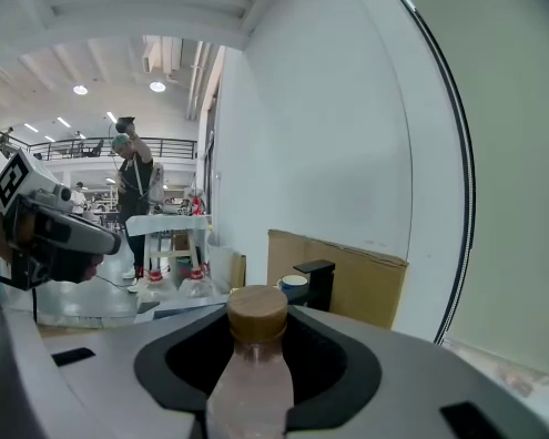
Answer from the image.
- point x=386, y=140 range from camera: 345 mm.
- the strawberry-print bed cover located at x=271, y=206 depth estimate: No strawberry-print bed cover in this image.
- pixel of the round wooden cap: x=257, y=313
